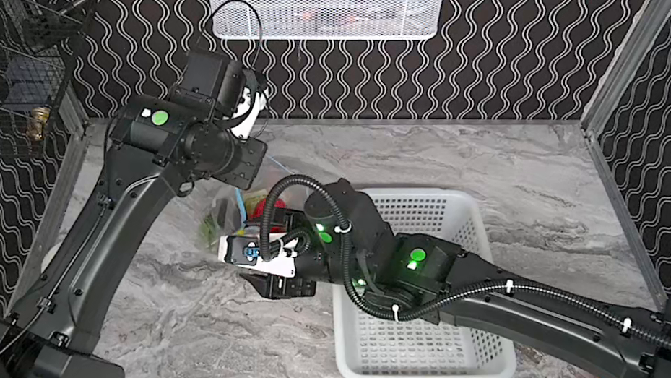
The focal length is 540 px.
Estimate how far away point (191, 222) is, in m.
1.065
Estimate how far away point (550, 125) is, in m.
1.233
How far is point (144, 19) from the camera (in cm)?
107.8
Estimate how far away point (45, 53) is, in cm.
94.5
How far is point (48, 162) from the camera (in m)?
1.162
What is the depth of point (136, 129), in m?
0.506
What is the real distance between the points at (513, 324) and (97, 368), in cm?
36.7
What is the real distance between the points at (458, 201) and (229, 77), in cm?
55.1
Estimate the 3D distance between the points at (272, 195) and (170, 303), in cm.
52.3
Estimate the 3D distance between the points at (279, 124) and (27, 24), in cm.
54.0
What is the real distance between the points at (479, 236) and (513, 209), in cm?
20.1
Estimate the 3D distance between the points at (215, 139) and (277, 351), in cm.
47.5
